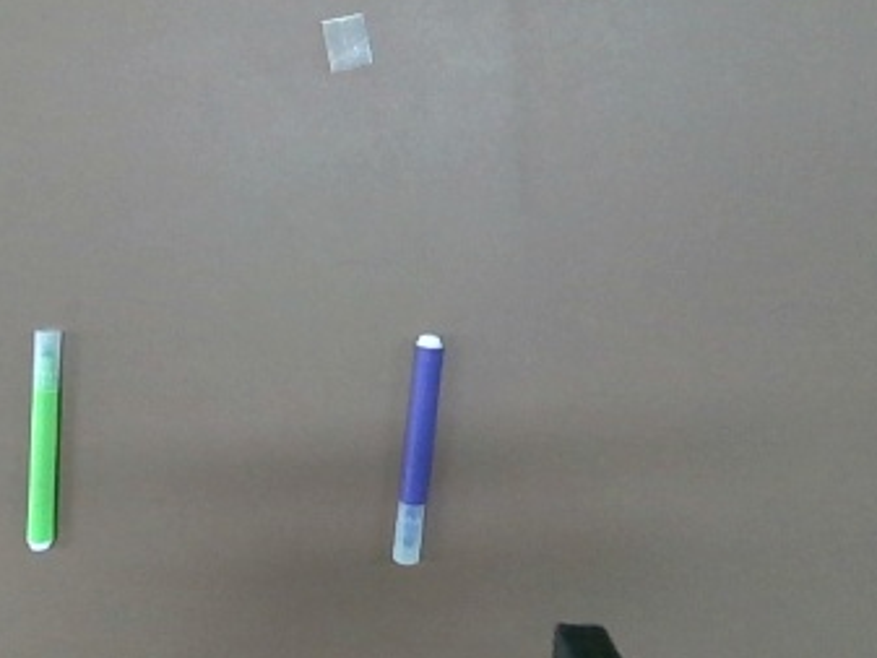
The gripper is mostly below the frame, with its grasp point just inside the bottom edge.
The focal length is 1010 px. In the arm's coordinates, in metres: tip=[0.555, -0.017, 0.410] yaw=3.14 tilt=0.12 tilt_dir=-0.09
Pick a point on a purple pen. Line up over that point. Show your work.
Purple pen: at (430, 349)
Going straight down, the gripper lands at: (389, 319)
Error right in the image ≈ 0.023 m
Error up in the image ≈ -0.017 m
Image right, in the arm's axes = (cos(yaw), sin(yaw)) = (cos(3.14), sin(3.14)) = (-1.000, 0.002)
Image up, in the arm's axes = (-sin(yaw), cos(yaw)) = (-0.002, -1.000)
Move = error right × image right + error up × image up = 0.023 × (-1.000, 0.002) + (-0.017) × (-0.002, -1.000) = (-0.023, 0.017) m
New position = tip + move = (0.555, -0.017) + (-0.023, 0.017) = (0.532, 0.000) m
Length of the move = √((-0.023)² + 0.017²) = 0.029 m
Lined up to begin with (within 0.02 m)? 0.029 ≥ 0.02, so no
